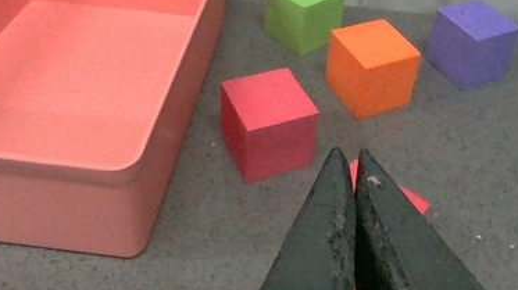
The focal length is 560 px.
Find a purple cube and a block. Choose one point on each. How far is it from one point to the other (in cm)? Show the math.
Purple cube: at (472, 42), depth ≈ 52.8 cm
Block: at (268, 114), depth ≈ 41.9 cm
Difference across the image ≈ 19.9 cm
Depth difference = 52.8 − 41.9 = 10.9 cm
Straight-line distance = √(difference across the image² + depth difference²) = √(19.9² + 10.9²) = 22.7 cm
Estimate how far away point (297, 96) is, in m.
0.438
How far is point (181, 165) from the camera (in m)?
0.448
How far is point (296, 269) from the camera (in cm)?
6.9
